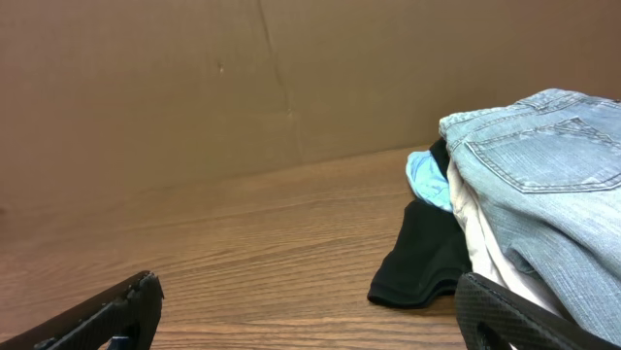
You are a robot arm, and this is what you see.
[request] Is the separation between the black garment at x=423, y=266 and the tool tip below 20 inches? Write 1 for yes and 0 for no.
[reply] 1
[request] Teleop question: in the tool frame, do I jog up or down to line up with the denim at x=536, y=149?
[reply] down
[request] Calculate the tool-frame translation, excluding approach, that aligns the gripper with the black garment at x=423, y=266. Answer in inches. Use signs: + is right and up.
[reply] (4.6, -5.8)
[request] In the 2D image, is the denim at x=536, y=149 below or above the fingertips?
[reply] above
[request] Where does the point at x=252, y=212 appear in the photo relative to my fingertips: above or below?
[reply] above
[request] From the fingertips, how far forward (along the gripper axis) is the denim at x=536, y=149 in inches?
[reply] 9.5
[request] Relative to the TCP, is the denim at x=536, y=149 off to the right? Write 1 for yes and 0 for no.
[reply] 1
